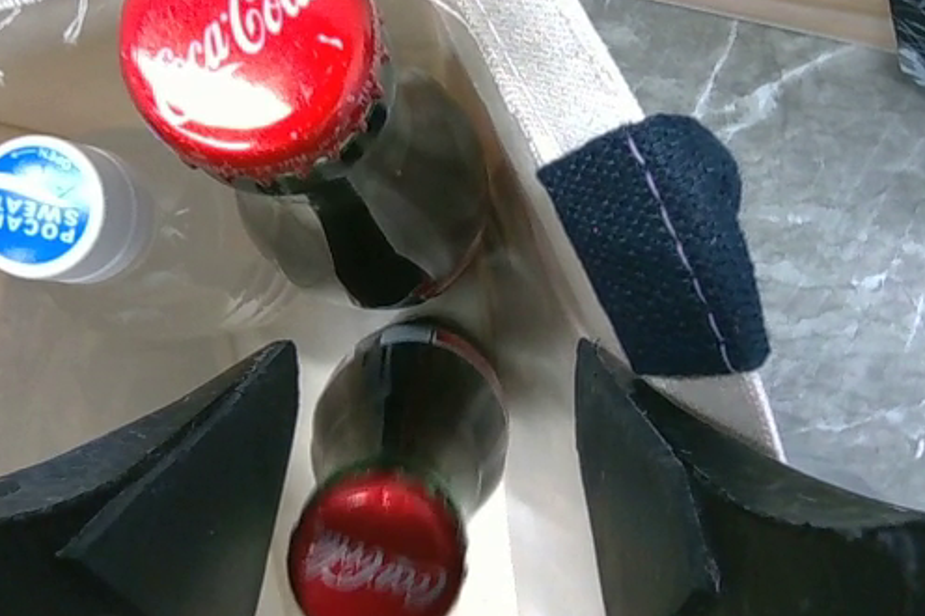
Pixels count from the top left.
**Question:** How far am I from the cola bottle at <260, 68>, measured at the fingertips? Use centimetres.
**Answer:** That's about 8.7 cm.

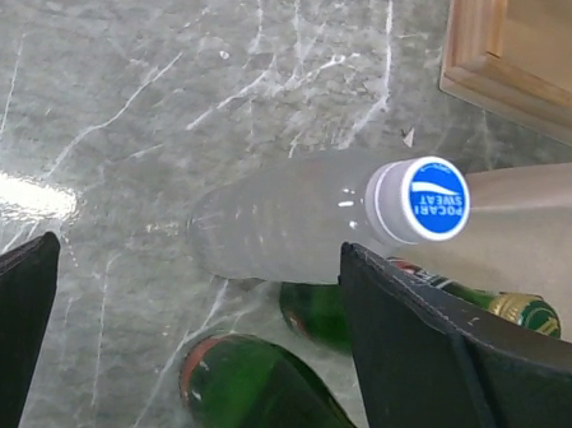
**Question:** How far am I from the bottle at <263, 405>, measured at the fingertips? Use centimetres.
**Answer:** That's about 12.8 cm.

